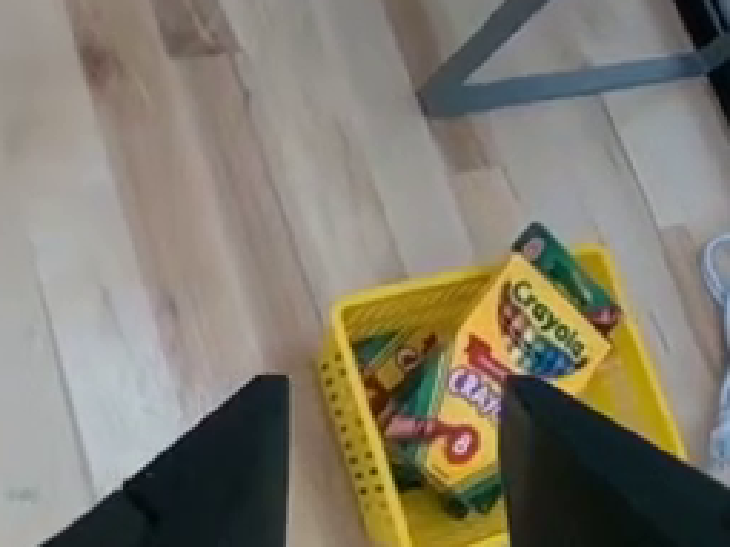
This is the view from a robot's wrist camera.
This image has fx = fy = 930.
**What depth would a depth sensor at the camera report for pixel (193, 67)? (Unit: centimeters) Round it.**
45 cm

**Let me know the depth of pixel (204, 10). (Unit: centimeters) Round it.**
47 cm

**am i right that pixel (173, 456) is further from camera than pixel (679, 115)**
no

**How far apart are pixel (725, 4) and pixel (193, 67) in real space, point to point? (Unit: centimeters) Round it.**
37 cm

**Determine whether pixel (399, 147) is located at a distance greater than 30 cm from the camera.**
yes

**What depth would a depth sensor at the camera report for pixel (725, 4)? (Unit: centimeters) Round it.**
62 cm

